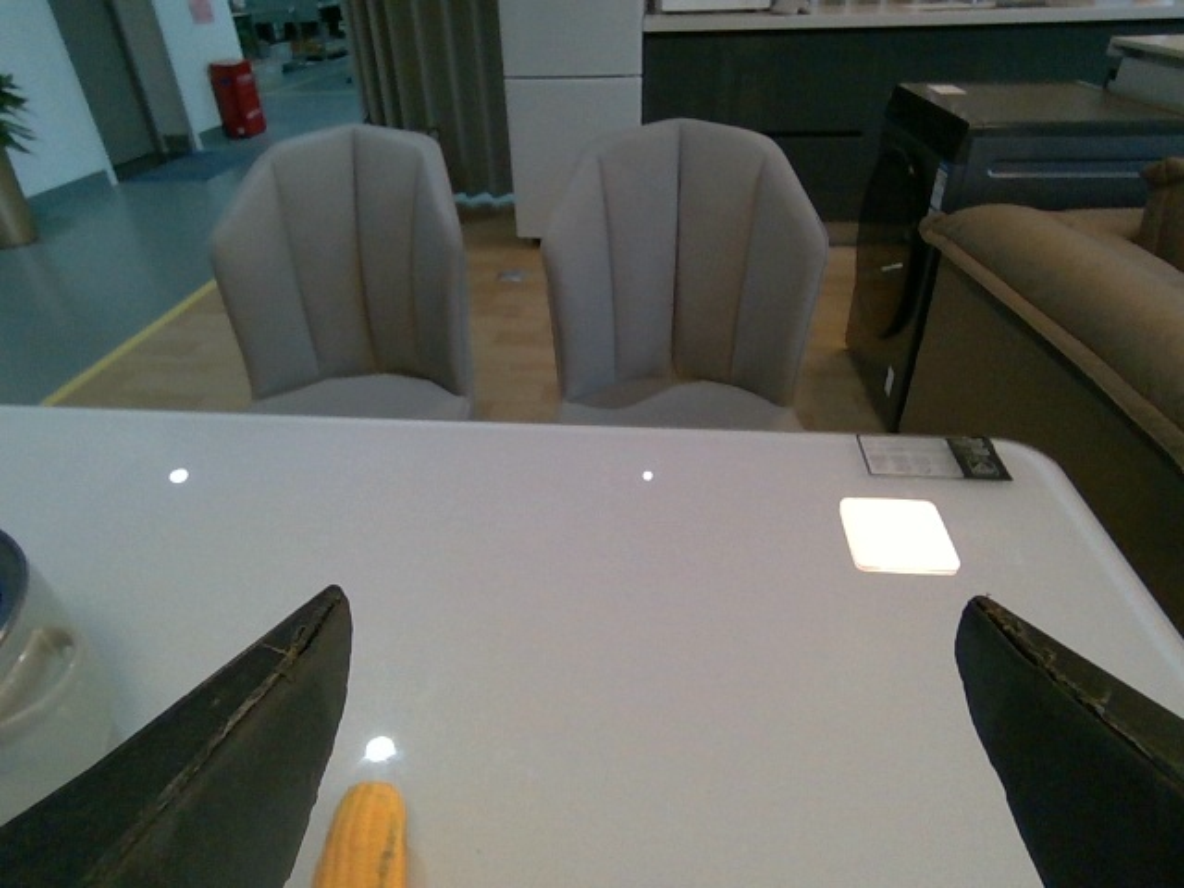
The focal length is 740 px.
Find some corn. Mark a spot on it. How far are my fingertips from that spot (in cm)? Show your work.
Where the fingertips would meet: pixel (650, 618), depth: about 10.0 cm
Corn: pixel (365, 838), depth: about 37.7 cm
Forward = object depth - fingertip depth = 37.7 - 10.0 = 27.7 cm
Right of the fingertips: about -12.5 cm
Down from the fingertips: about 17.7 cm
Straight-line distance = sqrt(forward^2 + right^2 + down^2) = sqrt(27.7^2 + (-12.5)^2 + 17.7^2) = 35.2 cm
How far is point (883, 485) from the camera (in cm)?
72.4
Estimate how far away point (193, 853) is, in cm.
6.7
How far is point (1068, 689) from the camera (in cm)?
8.0
